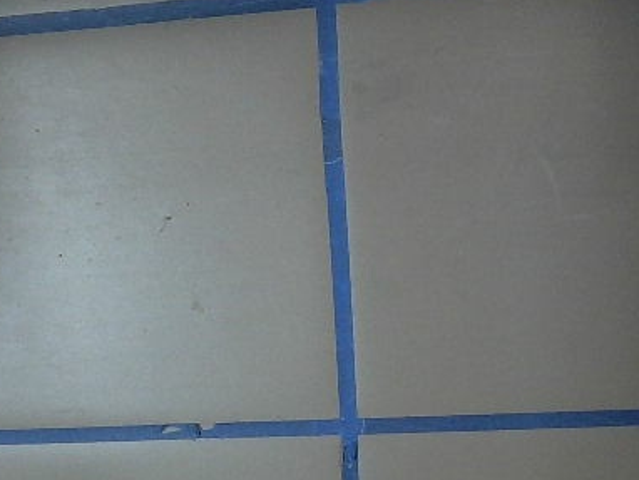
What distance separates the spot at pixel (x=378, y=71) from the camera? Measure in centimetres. 40.3 centimetres
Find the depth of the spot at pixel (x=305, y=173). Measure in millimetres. 416 millimetres
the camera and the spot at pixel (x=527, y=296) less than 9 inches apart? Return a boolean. false
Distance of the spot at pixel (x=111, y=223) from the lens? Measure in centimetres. 42.6 centimetres
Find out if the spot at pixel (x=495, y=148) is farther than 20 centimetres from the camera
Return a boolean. true
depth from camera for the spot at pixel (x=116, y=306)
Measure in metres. 0.437 metres
